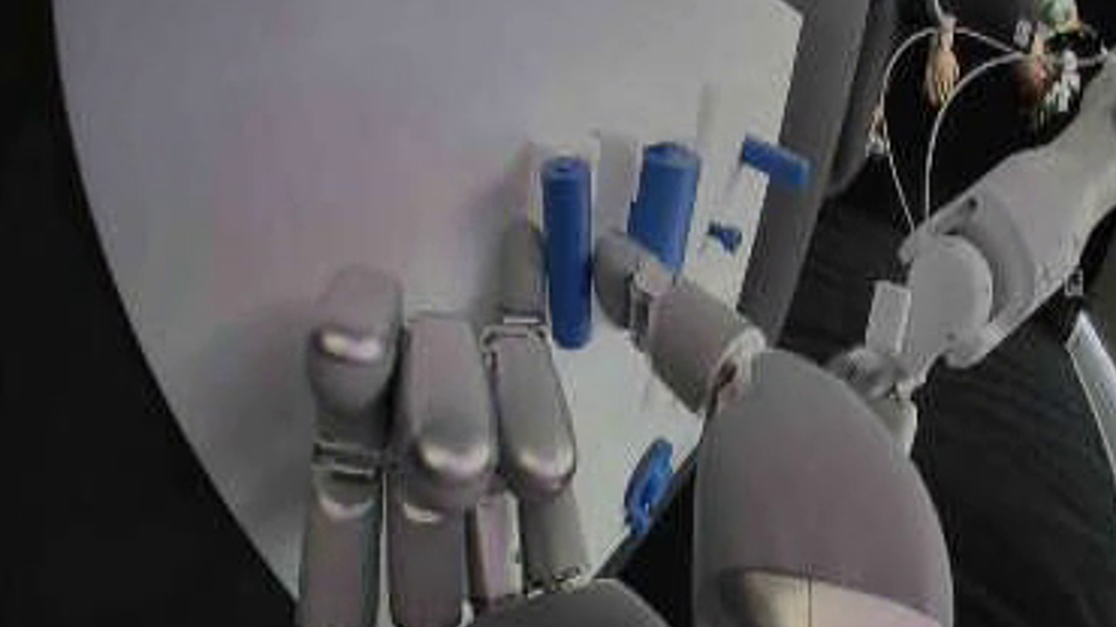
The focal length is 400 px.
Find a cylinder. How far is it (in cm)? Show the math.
Position in the image: (662, 209)
Opposite edges: (636, 199), (692, 210)
Apparent span = √((692 − 636)² + (210 − 199)²) = 57 px
True span ≈ 2.2 cm
Distance = focal length × true span / apparent span = 400 × 2.2 / 57 = 15.4 cm
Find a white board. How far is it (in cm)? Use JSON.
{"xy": [285, 64], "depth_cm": 6.2}
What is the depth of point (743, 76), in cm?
20.6
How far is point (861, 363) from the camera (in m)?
0.326
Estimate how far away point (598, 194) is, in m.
0.153
